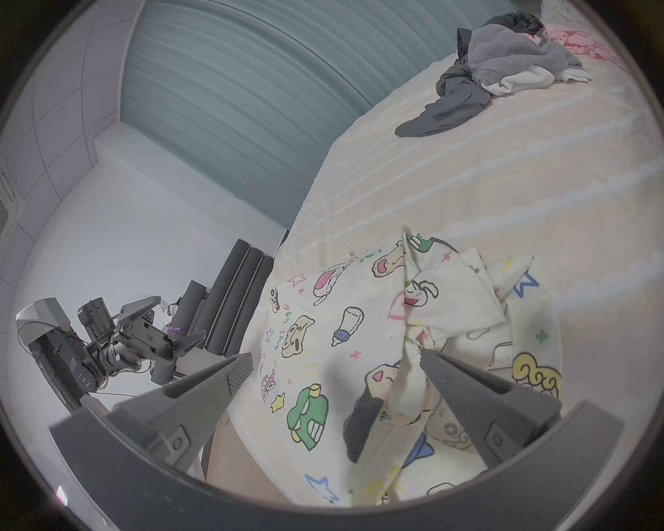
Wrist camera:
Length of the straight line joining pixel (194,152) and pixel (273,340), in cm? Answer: Approx. 226.9 centimeters.
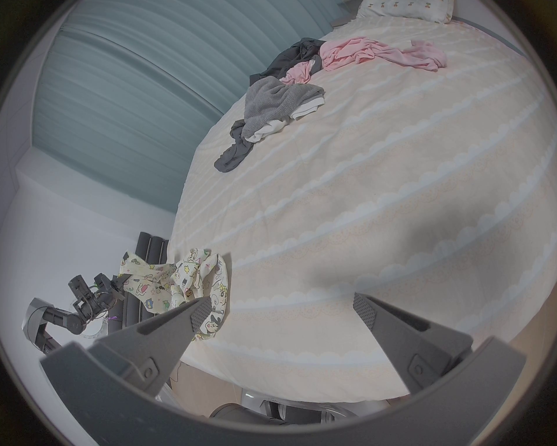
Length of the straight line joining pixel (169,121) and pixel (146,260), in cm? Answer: Approx. 164.0 centimeters.
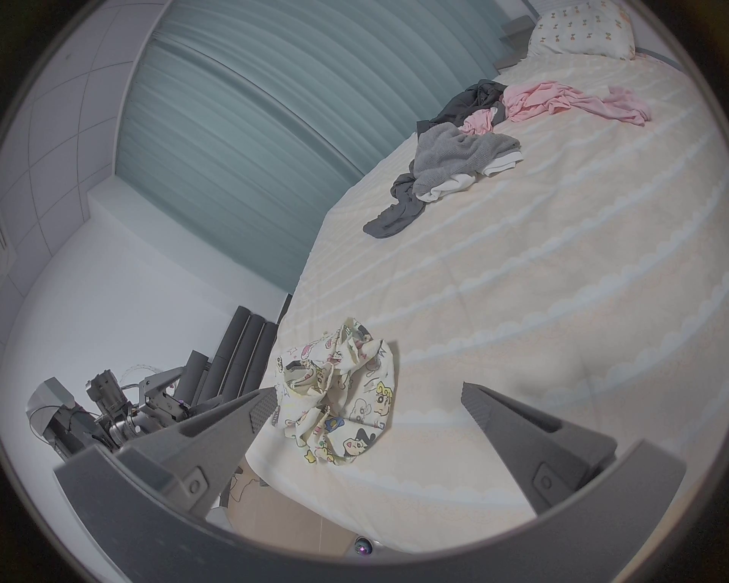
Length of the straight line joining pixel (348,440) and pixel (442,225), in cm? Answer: Approx. 37.0 centimeters.
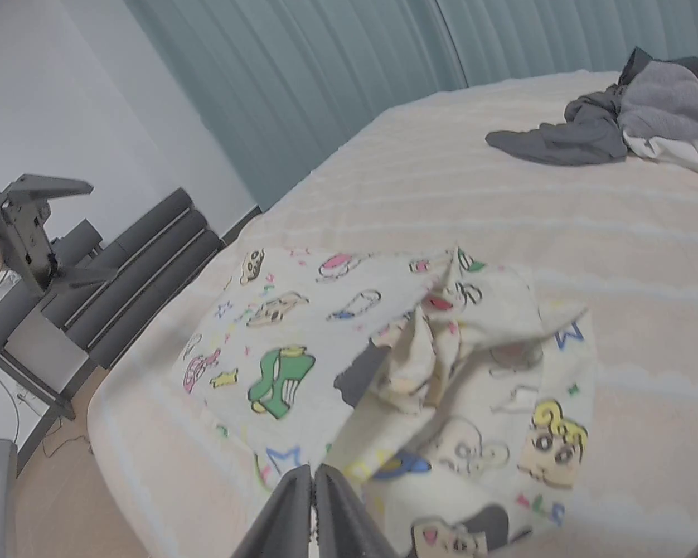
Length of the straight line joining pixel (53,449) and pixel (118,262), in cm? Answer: Approx. 126.8 centimeters.
